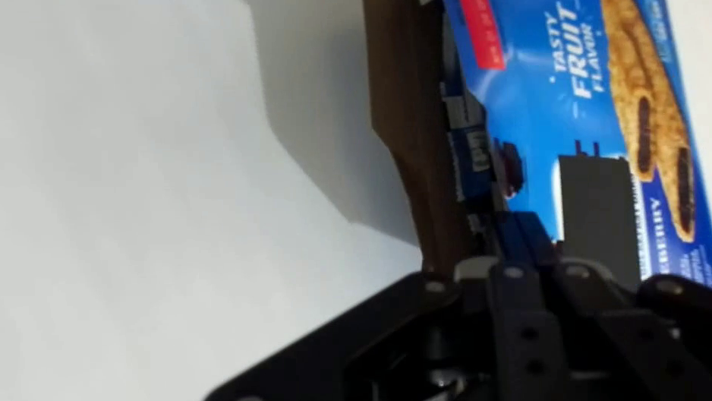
Question: Given 6.9 inches, is the surface at (409, 263) nearer the camera than that?
A: No
B: Yes
Answer: A

Question: Given 4.6 inches, is the surface at (209, 46) nearer the camera than that?
A: No
B: Yes
Answer: A

Question: Given 9 inches, is the surface at (521, 314) nearer the camera than that?
A: Yes
B: No
Answer: A

